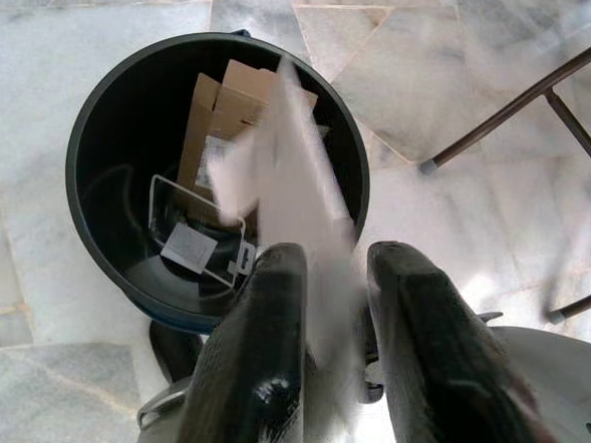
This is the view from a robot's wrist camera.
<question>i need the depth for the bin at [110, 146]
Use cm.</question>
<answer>approximately 41.9 centimeters</answer>
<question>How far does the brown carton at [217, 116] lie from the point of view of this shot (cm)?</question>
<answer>approximately 46.6 centimeters</answer>
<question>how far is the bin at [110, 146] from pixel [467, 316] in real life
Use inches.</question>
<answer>approximately 16.8 inches</answer>
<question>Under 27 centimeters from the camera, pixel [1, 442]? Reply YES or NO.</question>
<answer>NO</answer>
